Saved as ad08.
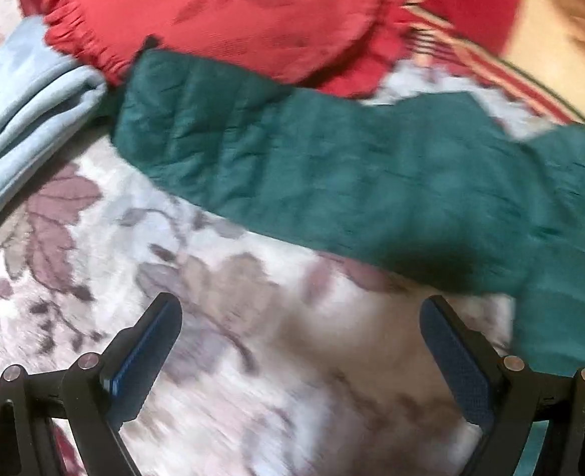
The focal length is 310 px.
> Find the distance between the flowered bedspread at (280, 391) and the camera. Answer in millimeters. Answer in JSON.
{"value_mm": 179}
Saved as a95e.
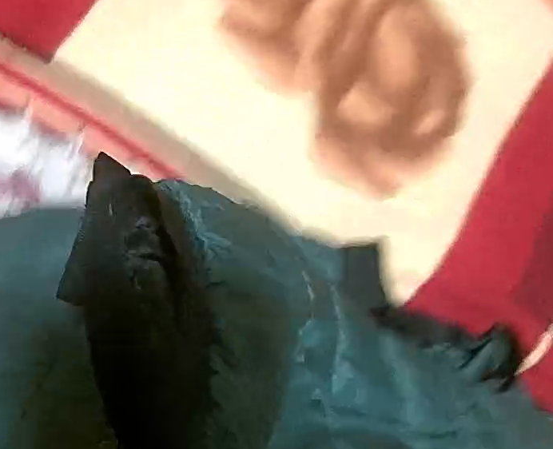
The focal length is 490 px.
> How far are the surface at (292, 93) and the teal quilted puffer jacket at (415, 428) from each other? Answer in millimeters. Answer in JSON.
{"value_mm": 196}
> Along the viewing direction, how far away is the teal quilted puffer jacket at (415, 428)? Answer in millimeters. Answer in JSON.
{"value_mm": 211}
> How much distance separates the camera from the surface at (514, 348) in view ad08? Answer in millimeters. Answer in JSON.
{"value_mm": 150}
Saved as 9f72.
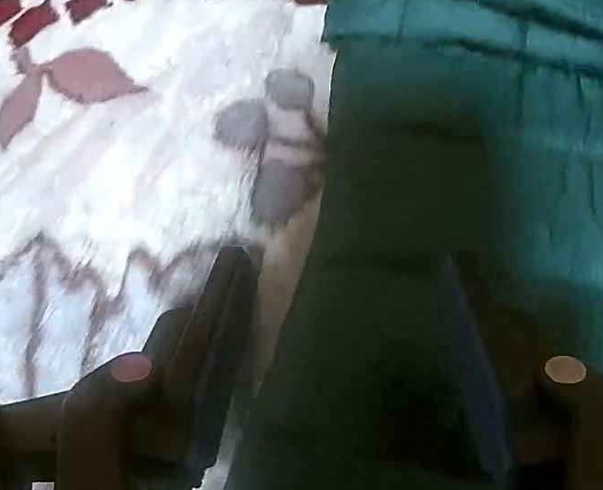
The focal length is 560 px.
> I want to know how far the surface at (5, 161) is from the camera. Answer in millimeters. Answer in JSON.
{"value_mm": 215}
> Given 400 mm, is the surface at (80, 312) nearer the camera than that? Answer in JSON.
{"value": true}
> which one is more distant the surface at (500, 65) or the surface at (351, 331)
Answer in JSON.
{"value": "surface at (500, 65)"}
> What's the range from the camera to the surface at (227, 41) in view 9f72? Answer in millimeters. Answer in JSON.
{"value_mm": 227}
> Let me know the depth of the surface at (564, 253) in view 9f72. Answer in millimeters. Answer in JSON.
{"value_mm": 151}
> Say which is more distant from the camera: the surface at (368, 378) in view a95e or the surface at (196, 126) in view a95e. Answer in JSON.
{"value": "surface at (196, 126) in view a95e"}
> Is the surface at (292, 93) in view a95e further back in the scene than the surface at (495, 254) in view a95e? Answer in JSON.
{"value": false}
